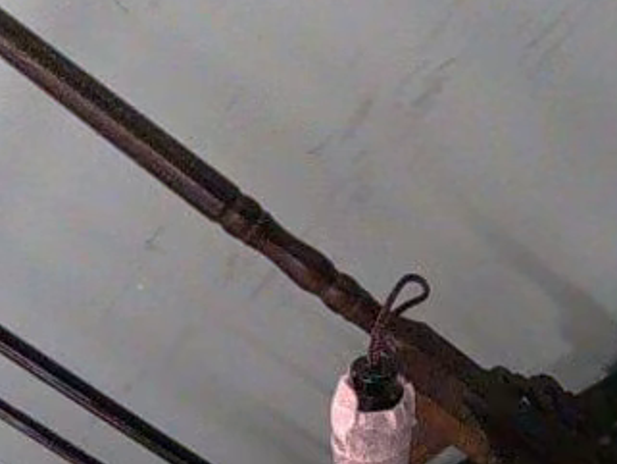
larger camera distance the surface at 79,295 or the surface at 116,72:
The surface at 79,295
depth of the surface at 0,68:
36.8 centimeters
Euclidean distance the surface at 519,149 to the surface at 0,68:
24.3 centimeters
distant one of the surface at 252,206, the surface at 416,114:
The surface at 416,114
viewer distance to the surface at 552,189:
33.5 centimeters
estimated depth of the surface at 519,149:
32.8 centimeters
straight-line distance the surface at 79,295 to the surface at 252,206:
24.5 centimeters
